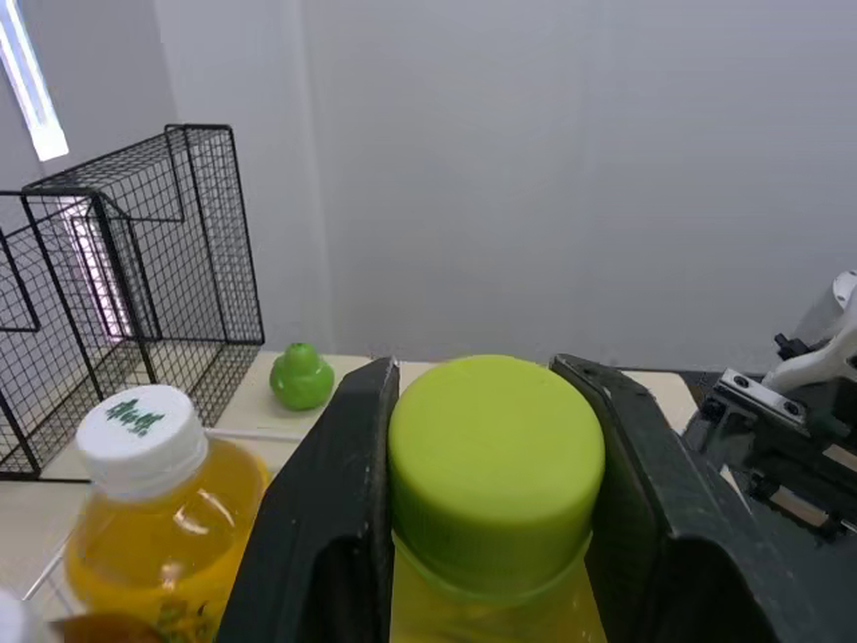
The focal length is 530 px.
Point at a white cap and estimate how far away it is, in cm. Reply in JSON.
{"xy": [141, 441], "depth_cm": 14.1}
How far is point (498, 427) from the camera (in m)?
0.07
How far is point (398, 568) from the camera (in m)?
0.08
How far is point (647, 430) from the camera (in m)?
0.07
